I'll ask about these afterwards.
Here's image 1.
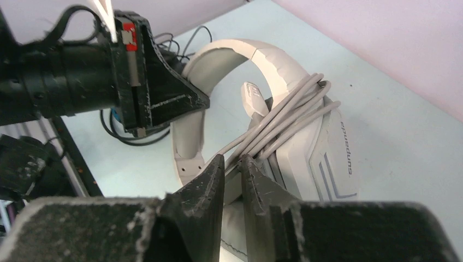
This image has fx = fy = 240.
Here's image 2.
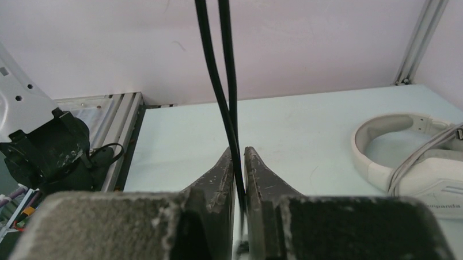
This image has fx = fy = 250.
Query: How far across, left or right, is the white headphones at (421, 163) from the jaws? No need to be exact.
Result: right by 24 cm
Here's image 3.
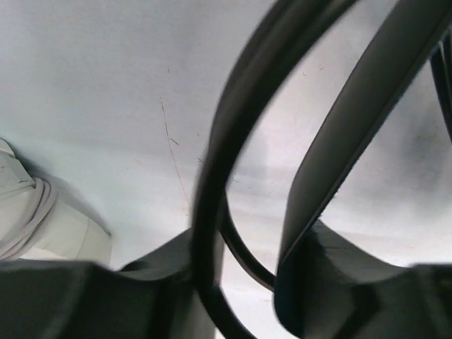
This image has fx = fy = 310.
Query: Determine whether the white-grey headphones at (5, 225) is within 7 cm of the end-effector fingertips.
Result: no
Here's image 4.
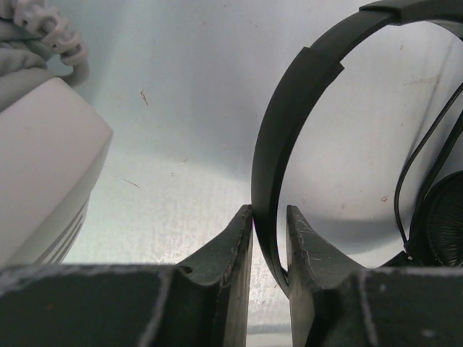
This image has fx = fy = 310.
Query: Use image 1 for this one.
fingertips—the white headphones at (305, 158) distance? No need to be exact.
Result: 5 cm
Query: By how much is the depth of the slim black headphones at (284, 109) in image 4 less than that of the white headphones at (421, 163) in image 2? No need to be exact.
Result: 22 cm
